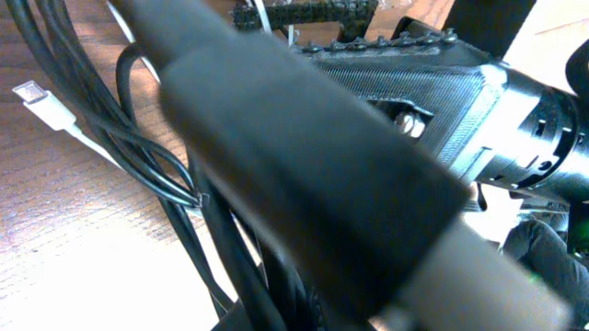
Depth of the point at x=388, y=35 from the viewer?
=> About 35.1 cm.
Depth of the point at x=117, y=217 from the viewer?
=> About 15.6 cm.
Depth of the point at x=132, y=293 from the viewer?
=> About 15.9 cm.
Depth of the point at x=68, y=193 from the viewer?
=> About 14.3 cm.
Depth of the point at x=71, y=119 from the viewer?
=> About 14.0 cm.
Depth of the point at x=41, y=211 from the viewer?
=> About 13.6 cm.
